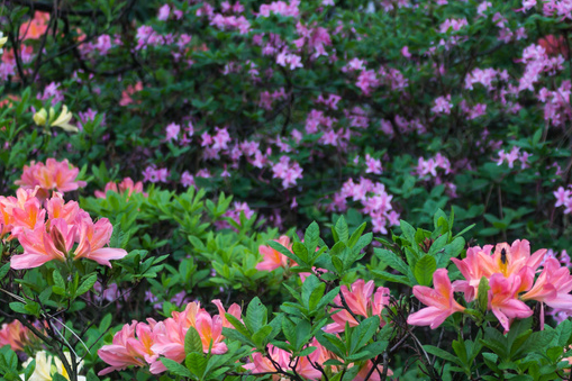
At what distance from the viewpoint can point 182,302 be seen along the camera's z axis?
5.87 feet

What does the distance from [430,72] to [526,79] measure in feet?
1.28

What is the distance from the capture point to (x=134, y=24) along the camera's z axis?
3.58m

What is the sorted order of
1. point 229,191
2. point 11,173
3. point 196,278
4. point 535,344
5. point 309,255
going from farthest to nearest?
point 229,191
point 11,173
point 196,278
point 309,255
point 535,344

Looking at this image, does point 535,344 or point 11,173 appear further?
point 11,173

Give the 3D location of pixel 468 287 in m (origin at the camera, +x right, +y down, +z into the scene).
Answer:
(0.26, 0.14, 1.15)

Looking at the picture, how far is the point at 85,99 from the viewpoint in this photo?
125 inches

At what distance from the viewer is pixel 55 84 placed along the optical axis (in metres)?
3.27

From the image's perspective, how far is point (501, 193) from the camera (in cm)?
286

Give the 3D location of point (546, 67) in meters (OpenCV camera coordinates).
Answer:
(0.89, -0.42, 2.75)

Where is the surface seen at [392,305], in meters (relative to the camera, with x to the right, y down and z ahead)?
(0.18, 0.19, 1.36)

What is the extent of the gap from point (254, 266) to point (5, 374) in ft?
1.71

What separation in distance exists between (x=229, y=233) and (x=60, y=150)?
984 mm

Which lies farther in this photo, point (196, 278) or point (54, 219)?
point (196, 278)

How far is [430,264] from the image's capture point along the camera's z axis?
1203 millimetres

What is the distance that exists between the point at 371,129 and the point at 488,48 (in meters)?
0.55

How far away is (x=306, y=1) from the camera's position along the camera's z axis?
3531 mm

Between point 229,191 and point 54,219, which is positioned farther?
point 229,191

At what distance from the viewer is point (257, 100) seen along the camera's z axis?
126 inches

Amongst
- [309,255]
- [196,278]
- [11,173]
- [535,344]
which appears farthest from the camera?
[11,173]

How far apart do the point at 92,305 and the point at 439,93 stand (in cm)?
191

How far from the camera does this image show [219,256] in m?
1.91

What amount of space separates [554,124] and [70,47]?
68.8 inches
